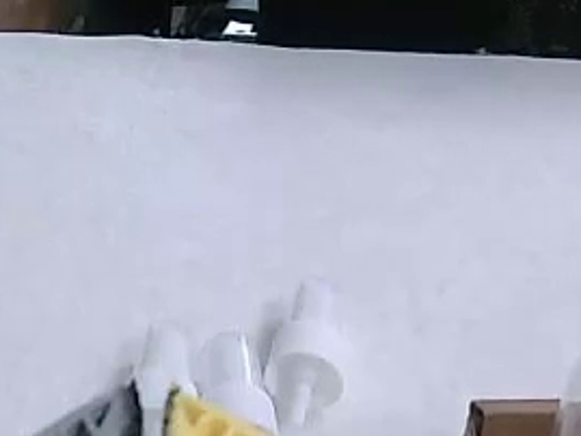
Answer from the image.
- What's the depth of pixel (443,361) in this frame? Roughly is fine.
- 322 millimetres
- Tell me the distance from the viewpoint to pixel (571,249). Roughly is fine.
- 369 millimetres
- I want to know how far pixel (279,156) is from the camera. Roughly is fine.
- 416 millimetres
